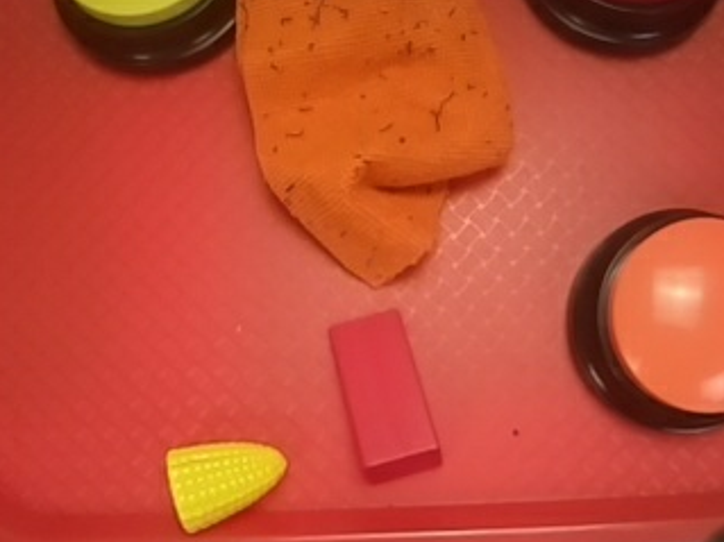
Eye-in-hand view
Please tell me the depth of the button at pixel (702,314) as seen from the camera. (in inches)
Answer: 10 inches.
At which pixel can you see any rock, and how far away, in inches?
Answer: I can't see the rock here.
